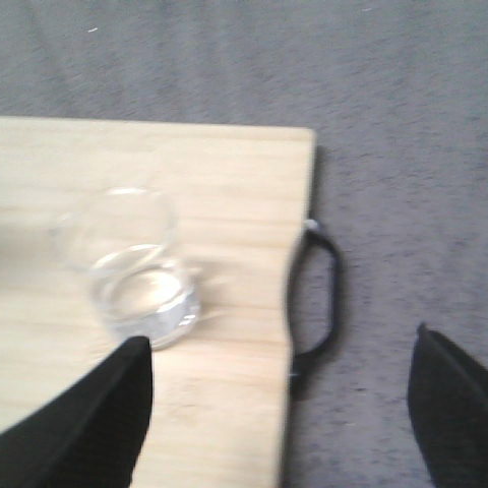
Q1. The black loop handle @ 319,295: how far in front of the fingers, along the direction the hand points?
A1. Approximately 13.9cm.

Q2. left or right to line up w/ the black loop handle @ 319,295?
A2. For the black loop handle @ 319,295, it's right.

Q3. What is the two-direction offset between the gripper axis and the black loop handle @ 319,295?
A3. It's 1.8cm right and 5.4cm down in the gripper's frame.

